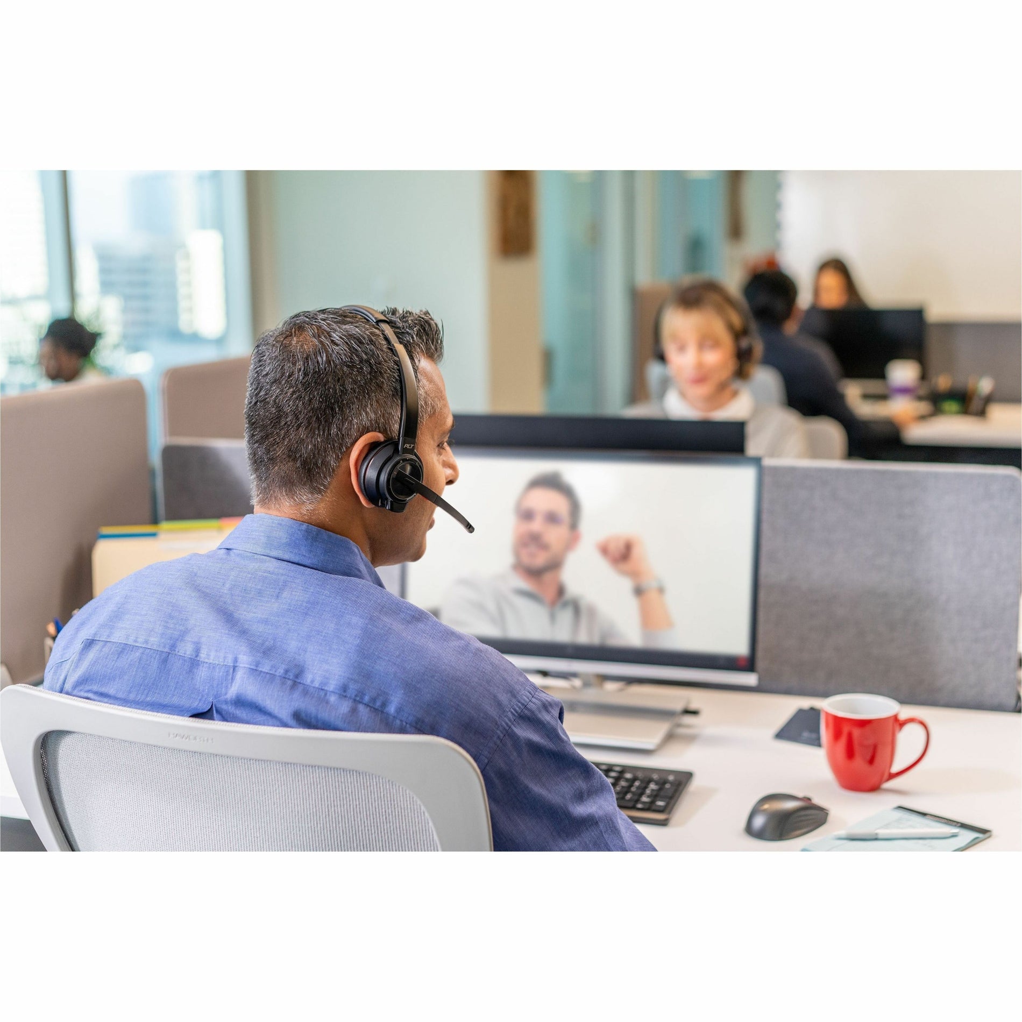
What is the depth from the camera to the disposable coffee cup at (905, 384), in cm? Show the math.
Opposite edges: (898, 358), (898, 404)
Real span parallel to the image plane ≈ 15.5 cm
Span in the image = 404 − 358 = 46 px
Focal length ≈ 1170 px
Depth = focal length × real span ÷ span in the image = 1170 × 15.5 ÷ 46 = 394.2 cm
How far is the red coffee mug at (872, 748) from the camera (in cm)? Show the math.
Opposite edges: (821, 742), (929, 742)
Real span parallel to the image plane ≈ 11.1 cm
Span in the image = 929 − 821 = 108 px
Depth = focal length × real span ÷ span in the image = 1170 × 11.1 ÷ 108 = 120.2 cm
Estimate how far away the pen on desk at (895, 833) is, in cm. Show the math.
Opposite edges: (833, 835), (958, 833)
Real span parallel to the image plane ≈ 11.8 cm
Span in the image = √((958 − 833)² + (835 − 833)²) = 125 px
Depth = focal length × real span ÷ span in the image = 1170 × 11.8 ÷ 125 = 110.4 cm
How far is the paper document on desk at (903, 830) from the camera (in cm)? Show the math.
Opposite edges: (824, 837), (990, 837)
Real span parallel to the image plane ≈ 15.6 cm
Span in the image = 990 − 824 = 166 px
Depth = focal length × real span ÷ span in the image = 1170 × 15.6 ÷ 166 = 110.0 cm
